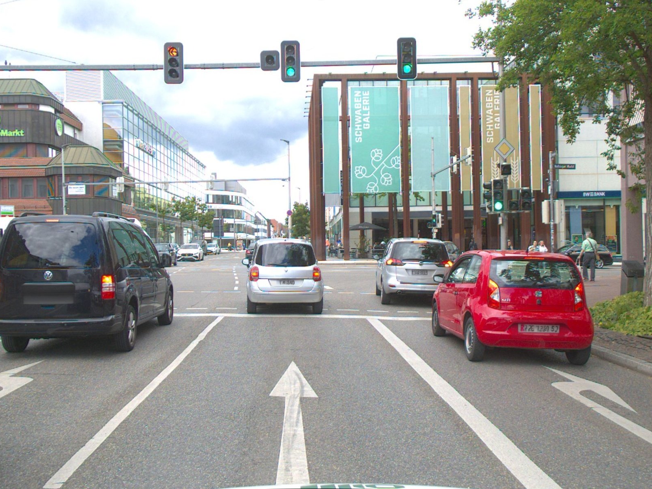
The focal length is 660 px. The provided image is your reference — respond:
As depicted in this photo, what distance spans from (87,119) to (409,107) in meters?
42.1

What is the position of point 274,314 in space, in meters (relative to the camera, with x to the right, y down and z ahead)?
(-1.09, 1.42, 14.00)

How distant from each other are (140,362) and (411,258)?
30.0 feet

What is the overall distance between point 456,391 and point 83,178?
52.6 m

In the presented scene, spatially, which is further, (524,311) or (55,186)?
(55,186)

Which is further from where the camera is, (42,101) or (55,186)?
(42,101)

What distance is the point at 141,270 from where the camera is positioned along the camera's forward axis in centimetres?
982

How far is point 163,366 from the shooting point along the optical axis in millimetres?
7995

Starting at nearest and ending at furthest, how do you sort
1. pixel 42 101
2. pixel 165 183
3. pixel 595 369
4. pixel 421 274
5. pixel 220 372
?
pixel 220 372 < pixel 595 369 < pixel 421 274 < pixel 165 183 < pixel 42 101

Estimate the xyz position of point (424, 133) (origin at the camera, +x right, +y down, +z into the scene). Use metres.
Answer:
(7.16, -7.70, 47.94)

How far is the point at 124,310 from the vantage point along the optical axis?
913cm

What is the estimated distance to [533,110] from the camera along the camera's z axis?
48477 mm

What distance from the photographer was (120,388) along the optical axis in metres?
6.70

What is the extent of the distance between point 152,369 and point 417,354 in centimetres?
362

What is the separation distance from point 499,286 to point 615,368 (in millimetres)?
1761

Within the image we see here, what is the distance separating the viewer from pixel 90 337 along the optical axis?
365 inches

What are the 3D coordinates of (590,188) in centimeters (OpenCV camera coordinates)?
(2024, -410, 5066)

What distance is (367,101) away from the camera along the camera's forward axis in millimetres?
47728

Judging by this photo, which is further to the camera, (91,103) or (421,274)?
(91,103)

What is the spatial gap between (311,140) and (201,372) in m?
48.3

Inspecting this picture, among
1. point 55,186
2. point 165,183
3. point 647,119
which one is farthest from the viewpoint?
point 55,186

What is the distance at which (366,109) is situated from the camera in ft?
156

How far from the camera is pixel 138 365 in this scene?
26.5 feet
